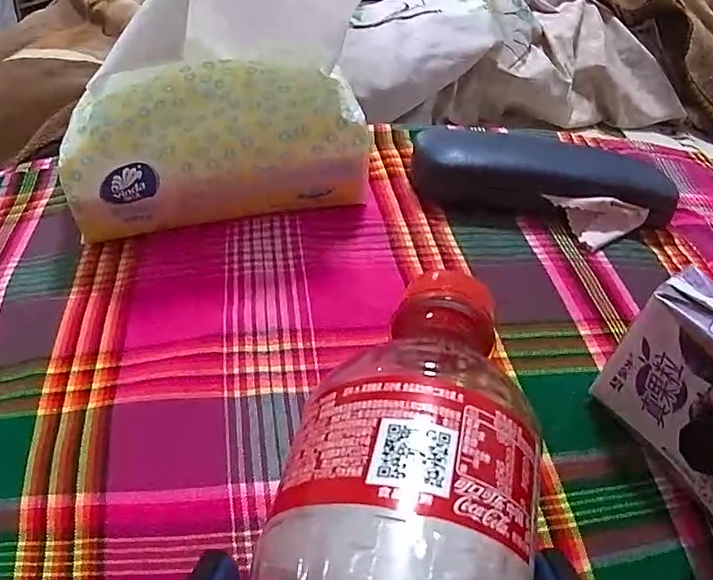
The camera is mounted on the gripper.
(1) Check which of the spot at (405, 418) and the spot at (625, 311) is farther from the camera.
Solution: the spot at (625, 311)
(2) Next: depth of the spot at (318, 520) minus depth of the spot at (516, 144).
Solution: -17.5cm
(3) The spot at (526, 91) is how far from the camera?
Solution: 55.6cm
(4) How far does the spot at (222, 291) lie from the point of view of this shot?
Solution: 20.8cm
